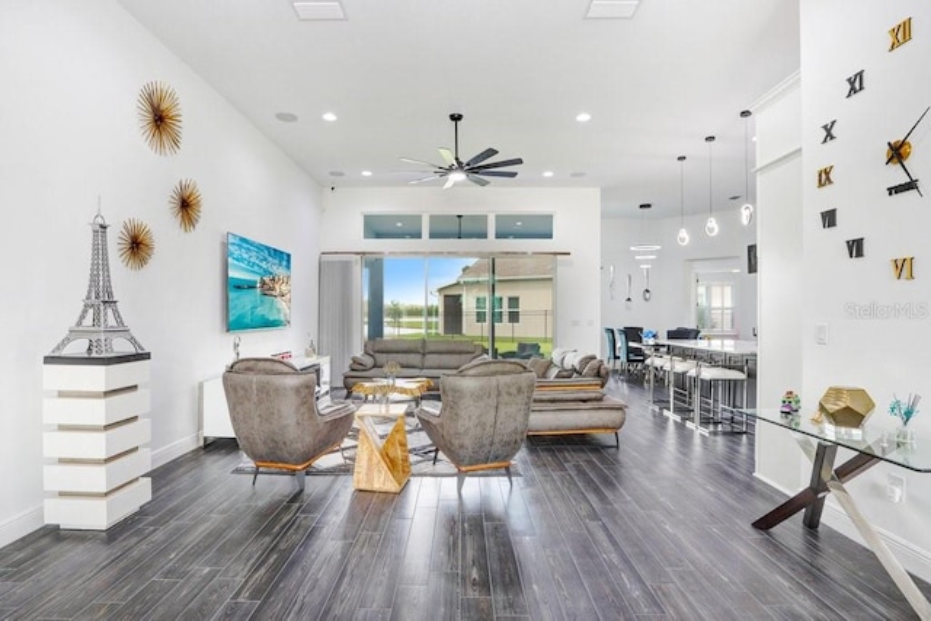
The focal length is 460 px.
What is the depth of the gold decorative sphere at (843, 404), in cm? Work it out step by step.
Opposite edges: (818, 406), (875, 406)
Real span ≈ 28.2 cm
Span in pixels = 875 - 818 = 57 px
Distance from the camera = focal length · real span / span in pixels = 460 · 28.2 / 57 = 227.6 cm
